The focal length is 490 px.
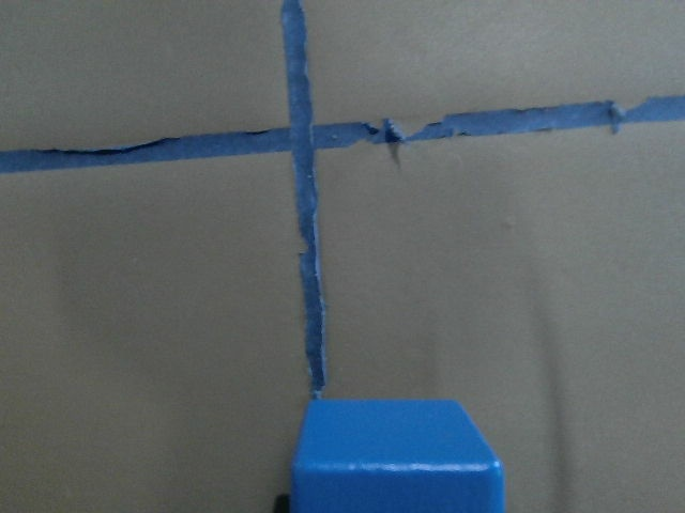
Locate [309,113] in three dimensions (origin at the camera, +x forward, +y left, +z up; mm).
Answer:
(214, 14, 61)

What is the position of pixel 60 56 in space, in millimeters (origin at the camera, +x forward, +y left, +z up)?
(222, 127, 90)

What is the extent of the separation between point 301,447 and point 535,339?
4.72 inches

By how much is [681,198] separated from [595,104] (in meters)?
0.052

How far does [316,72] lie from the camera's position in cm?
21.4

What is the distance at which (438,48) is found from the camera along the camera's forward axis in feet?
0.690

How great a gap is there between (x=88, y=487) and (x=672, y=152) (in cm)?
29.1

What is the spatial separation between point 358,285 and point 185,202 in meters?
0.084

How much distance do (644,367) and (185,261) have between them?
200 millimetres

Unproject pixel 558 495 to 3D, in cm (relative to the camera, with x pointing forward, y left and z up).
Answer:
(20.6, -9.0, -10.1)

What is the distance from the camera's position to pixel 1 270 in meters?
0.224

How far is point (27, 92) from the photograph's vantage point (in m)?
0.223

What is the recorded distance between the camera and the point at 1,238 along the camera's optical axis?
0.224 meters

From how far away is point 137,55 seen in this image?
0.720 ft

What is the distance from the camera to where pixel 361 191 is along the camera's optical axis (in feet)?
0.696

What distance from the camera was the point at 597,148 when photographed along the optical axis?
205mm

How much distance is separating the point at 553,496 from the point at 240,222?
176 millimetres

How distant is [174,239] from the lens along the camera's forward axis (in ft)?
0.717
